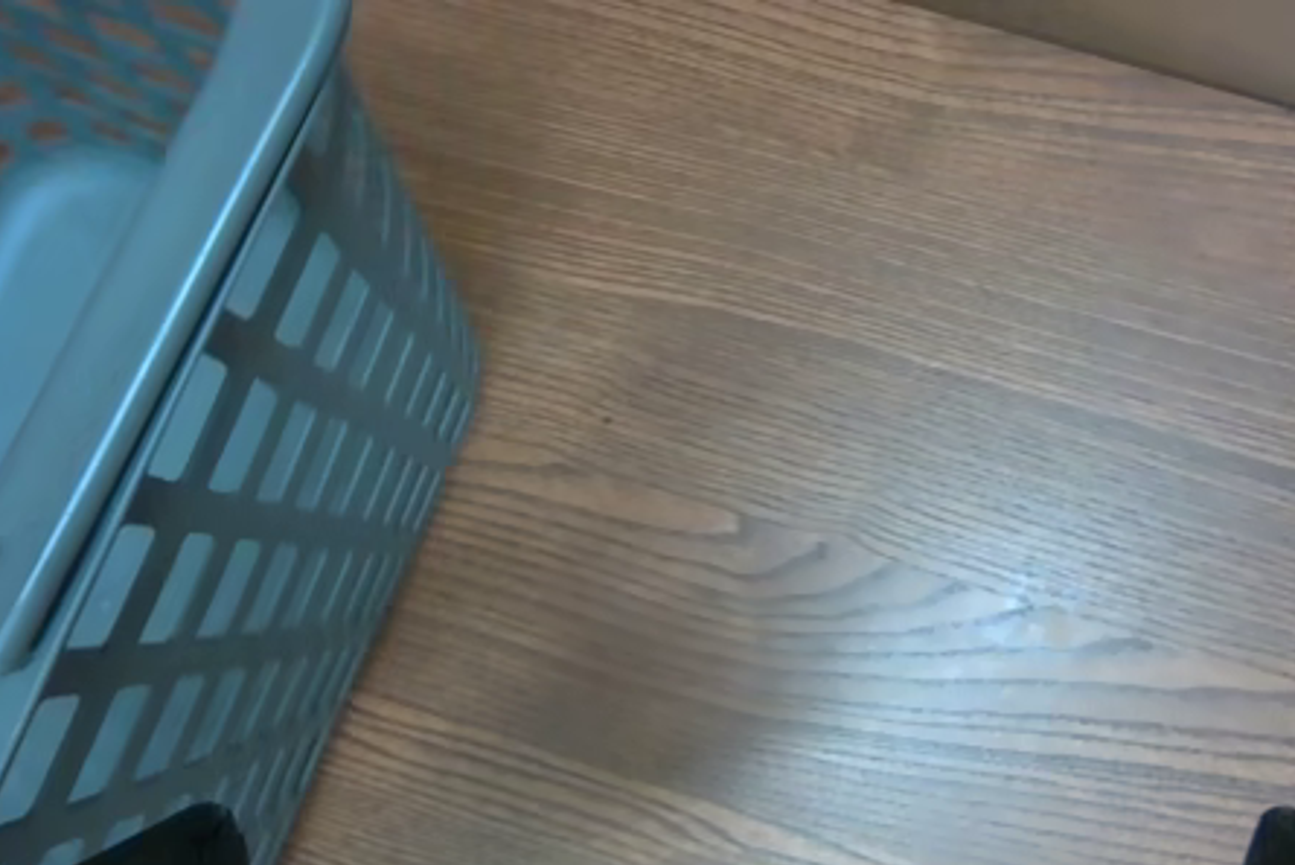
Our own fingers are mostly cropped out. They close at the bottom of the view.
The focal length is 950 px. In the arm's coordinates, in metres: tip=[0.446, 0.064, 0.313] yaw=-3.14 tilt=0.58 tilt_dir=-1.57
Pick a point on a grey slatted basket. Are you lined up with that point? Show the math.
Grey slatted basket: pixel (88, 470)
Where the gripper would land: (723, 692)
Error right in the image ≈ -0.101 m
Error up in the image ≈ 0.047 m
Image right, in the arm's axes = (cos(yaw), sin(yaw)) = (cos(-3.14), sin(-3.14)) = (-1.000, -0.002)
Image up, in the arm's axes = (-sin(yaw), cos(yaw)) = (0.002, -1.000)
Move = error right × image right + error up × image up = -0.101 × (-1.000, -0.002) + 0.047 × (0.002, -1.000) = (0.101, -0.047) m
Goal = tip + move = (0.446, 0.064) + (0.101, -0.047) = (0.547, 0.017) m
Length of the move = √(0.101² + (-0.047)²) = 0.111 m
Lined up (within 0.02 m)? 0.111 ≥ 0.02, so no
